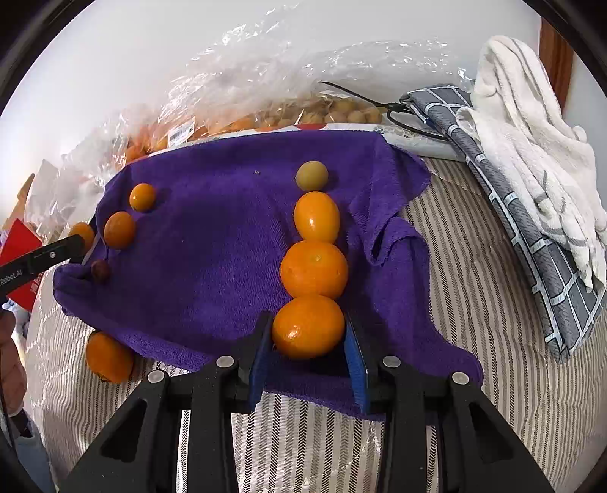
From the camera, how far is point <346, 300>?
5.4 inches
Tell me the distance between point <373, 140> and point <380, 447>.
8.9 inches
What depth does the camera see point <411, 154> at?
6.9 inches
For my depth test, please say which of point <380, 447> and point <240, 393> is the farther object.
point <380, 447>
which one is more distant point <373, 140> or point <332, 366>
point <373, 140>
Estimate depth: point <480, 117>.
5.3 inches
